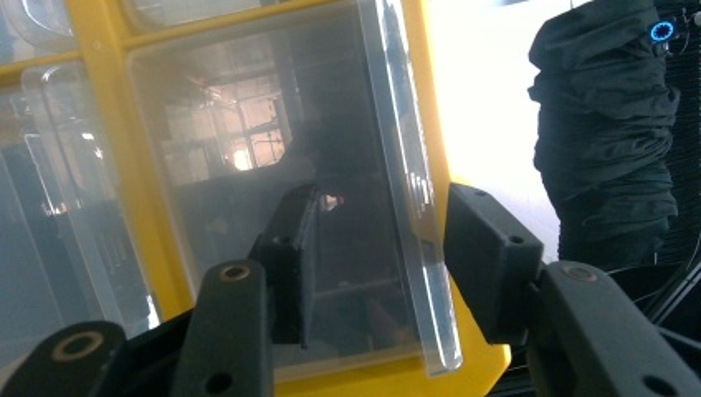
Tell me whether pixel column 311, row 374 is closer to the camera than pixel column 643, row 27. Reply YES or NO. YES.
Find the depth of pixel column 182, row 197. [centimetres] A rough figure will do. 12 centimetres.
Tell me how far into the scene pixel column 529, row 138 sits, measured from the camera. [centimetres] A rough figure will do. 161 centimetres.
